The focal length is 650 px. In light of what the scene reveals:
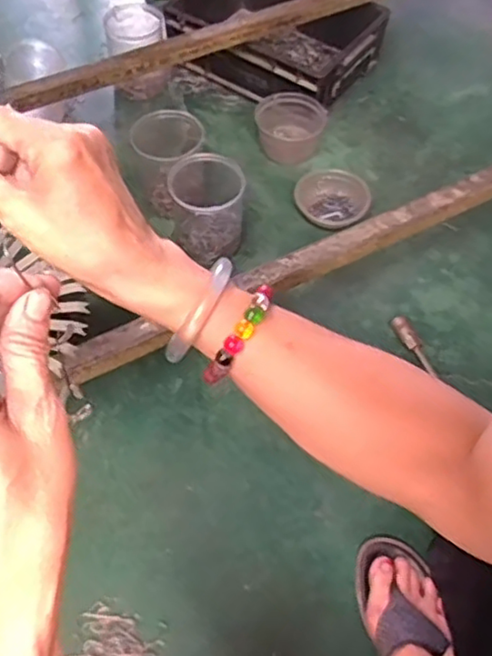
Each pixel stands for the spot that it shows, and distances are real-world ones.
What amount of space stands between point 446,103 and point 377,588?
88.2 centimetres

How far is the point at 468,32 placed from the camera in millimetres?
1255

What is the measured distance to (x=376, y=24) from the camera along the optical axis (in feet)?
3.907

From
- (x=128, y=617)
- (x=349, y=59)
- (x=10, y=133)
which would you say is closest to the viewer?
(x=10, y=133)

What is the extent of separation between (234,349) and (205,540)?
47.4 cm

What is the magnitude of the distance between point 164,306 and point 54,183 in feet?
0.272

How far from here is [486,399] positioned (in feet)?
2.900

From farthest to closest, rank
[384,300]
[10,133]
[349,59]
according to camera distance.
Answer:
[349,59] → [384,300] → [10,133]

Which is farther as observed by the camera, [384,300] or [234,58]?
[234,58]

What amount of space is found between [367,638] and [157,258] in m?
0.539

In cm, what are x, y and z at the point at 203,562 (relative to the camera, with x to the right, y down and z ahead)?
(-4.9, 26.0, 74.5)

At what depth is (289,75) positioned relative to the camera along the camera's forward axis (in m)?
1.060

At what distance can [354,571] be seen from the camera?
2.414 feet

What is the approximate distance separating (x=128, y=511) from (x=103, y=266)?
0.519 metres

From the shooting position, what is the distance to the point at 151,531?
76.5 centimetres

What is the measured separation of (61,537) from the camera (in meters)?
0.245

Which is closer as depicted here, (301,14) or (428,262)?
(428,262)

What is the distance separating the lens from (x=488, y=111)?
1.202 meters

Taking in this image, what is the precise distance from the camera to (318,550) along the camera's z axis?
29.45 inches

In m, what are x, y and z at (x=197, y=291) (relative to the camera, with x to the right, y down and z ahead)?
(-0.026, -0.020, 0.343)

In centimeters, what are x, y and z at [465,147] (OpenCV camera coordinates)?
(39.0, -32.4, 114.9)

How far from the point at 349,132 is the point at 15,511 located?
39.74 inches

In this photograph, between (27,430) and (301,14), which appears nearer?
(27,430)
